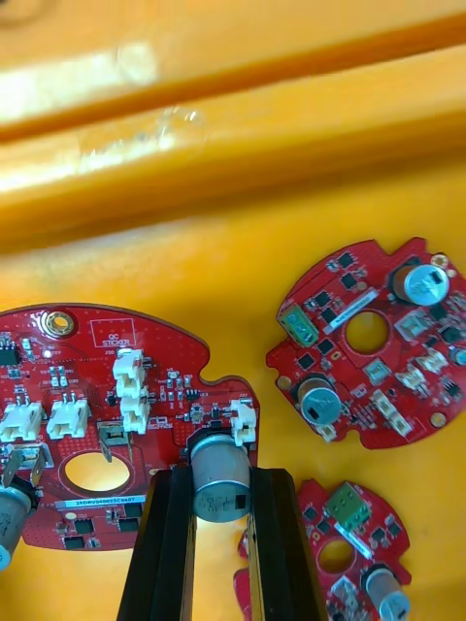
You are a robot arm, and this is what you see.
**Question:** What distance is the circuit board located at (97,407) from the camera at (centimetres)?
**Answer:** 11.0 centimetres.

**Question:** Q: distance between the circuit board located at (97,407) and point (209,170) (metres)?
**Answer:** 0.074 metres.

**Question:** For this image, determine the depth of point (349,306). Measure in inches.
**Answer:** 6.4 inches.

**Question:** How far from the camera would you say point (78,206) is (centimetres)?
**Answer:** 11.7 centimetres.

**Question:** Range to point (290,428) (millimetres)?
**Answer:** 181 millimetres.

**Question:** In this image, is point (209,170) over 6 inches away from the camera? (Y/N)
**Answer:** N.

